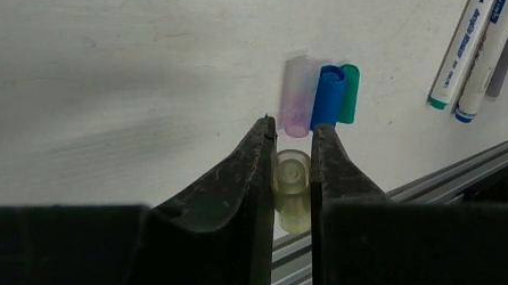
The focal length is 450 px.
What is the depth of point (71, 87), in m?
0.14
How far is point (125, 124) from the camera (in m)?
0.16
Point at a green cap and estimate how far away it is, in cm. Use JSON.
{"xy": [351, 71], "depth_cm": 22.4}
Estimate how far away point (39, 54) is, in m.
0.13
